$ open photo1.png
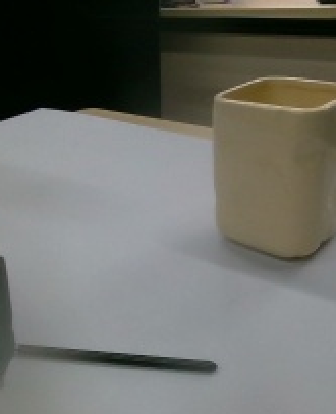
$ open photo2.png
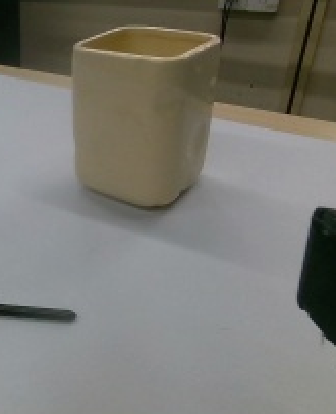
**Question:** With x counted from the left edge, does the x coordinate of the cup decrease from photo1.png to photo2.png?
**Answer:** yes

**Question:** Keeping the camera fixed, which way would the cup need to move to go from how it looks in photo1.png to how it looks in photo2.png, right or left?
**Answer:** left

